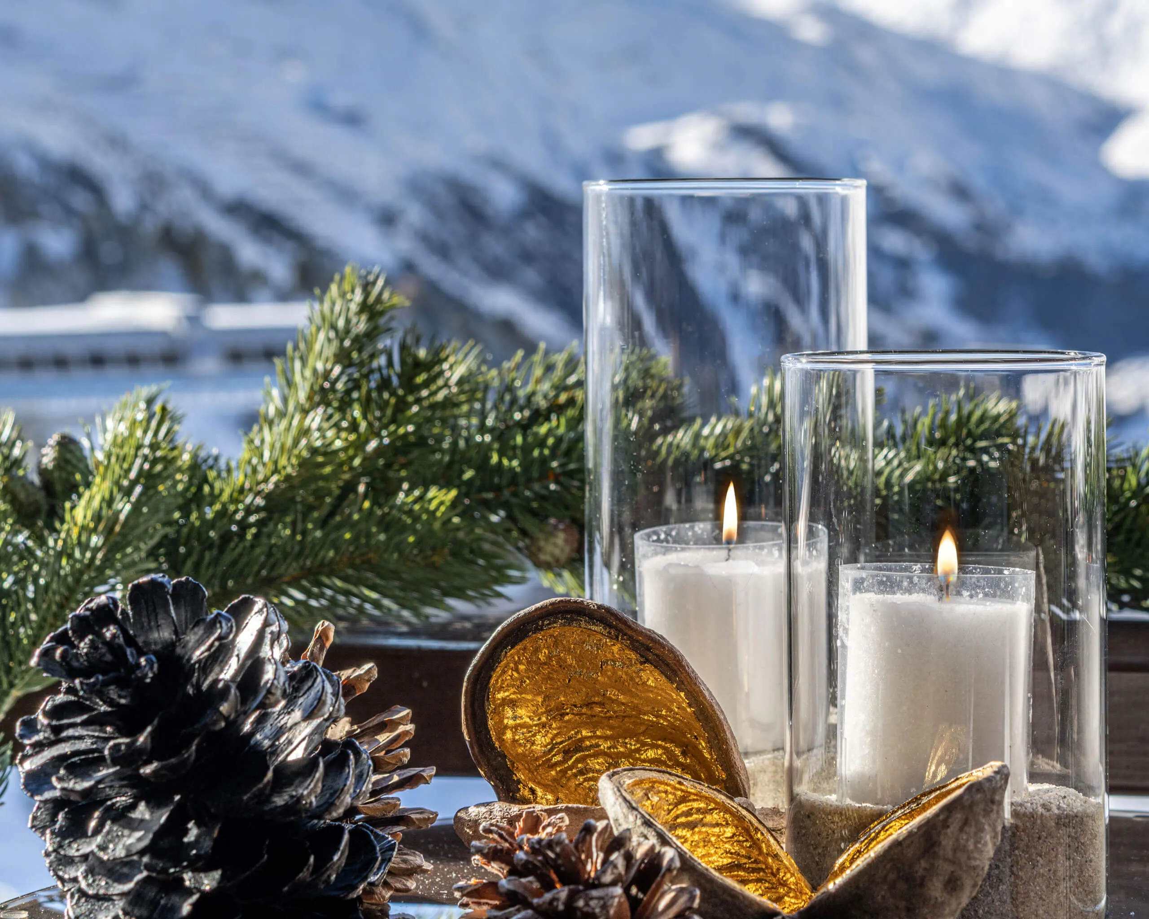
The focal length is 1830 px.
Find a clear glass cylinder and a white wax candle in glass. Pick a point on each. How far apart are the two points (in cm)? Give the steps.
Clear glass cylinder: at (708, 413), depth ≈ 68.6 cm
White wax candle in glass: at (731, 614), depth ≈ 66.2 cm
Difference in the image plane ≈ 7.3 cm
Depth difference = 68.6 - 66.2 = 2.4 cm
Total distance = sqrt(difference in the image plane^2 + depth difference^2) = sqrt(7.3^2 + 2.4^2) = 7.7 cm
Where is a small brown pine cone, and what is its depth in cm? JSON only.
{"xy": [384, 773], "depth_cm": 60.2}
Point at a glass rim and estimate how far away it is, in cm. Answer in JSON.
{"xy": [947, 360], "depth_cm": 53.5}
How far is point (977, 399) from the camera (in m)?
0.54
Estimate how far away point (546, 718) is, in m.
0.62
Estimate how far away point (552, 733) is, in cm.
62.2
